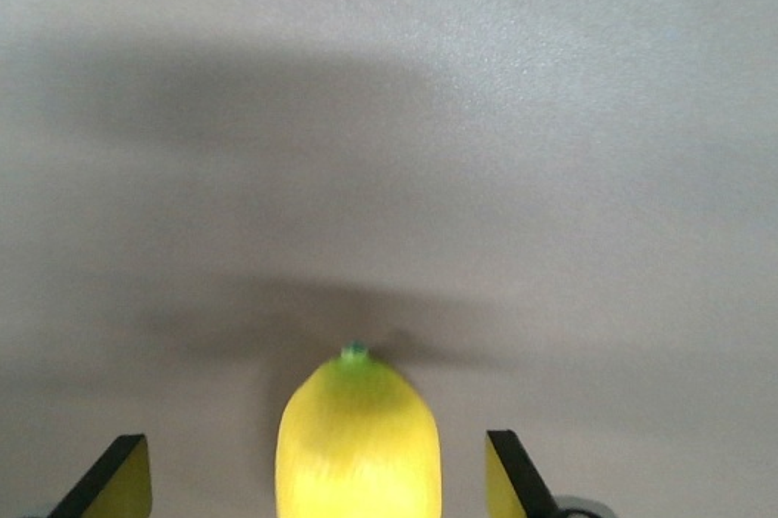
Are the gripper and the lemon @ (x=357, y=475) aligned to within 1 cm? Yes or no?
no
